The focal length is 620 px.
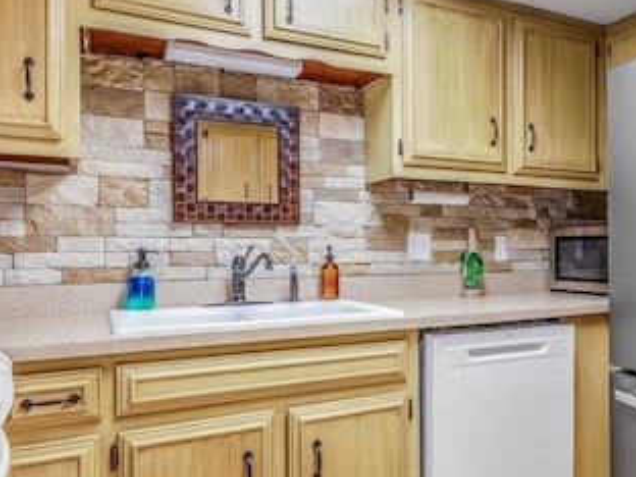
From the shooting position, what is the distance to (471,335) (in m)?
2.00

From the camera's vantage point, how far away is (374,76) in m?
2.37

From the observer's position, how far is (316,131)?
2491 millimetres

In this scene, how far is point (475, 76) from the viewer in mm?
2455

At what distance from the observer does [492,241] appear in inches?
111

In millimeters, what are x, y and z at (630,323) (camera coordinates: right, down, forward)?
(1036, 282, 1920)

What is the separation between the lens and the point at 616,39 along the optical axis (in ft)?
8.72

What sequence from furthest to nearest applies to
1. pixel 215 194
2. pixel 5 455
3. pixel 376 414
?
pixel 215 194 > pixel 376 414 > pixel 5 455

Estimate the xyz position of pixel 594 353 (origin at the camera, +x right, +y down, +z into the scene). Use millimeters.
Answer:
(1047, 439, 2222)

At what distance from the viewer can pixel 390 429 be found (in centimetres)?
194

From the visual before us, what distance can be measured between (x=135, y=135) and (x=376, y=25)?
3.02ft

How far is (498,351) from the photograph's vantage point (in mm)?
2047

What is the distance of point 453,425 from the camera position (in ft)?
6.48

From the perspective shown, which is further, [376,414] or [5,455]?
[376,414]

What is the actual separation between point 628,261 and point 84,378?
5.31 feet

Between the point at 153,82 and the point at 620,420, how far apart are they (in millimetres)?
1986

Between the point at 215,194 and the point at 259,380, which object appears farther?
the point at 215,194

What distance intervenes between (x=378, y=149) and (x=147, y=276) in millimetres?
949

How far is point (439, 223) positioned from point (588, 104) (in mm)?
882

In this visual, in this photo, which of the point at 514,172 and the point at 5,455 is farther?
the point at 514,172

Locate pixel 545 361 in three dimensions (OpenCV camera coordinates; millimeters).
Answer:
(803, 436, 2097)

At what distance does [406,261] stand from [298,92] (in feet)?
2.70

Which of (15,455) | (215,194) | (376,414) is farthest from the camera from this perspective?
(215,194)
